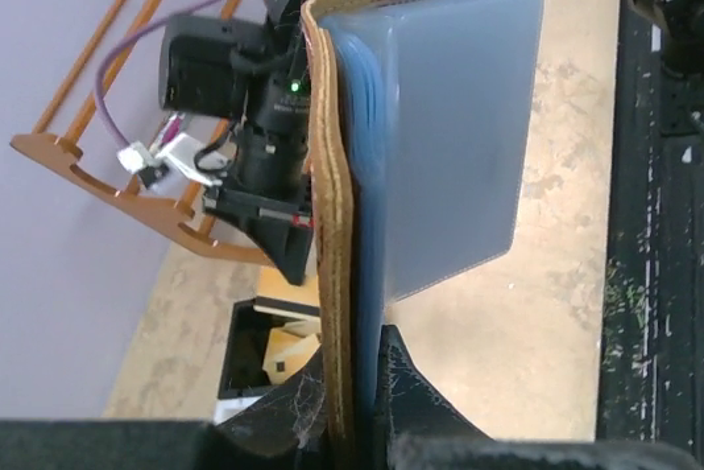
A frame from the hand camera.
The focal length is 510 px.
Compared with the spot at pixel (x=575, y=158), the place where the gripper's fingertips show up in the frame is lower.
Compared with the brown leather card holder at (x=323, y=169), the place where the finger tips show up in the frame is lower.
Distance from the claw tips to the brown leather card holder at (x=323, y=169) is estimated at 7 centimeters.
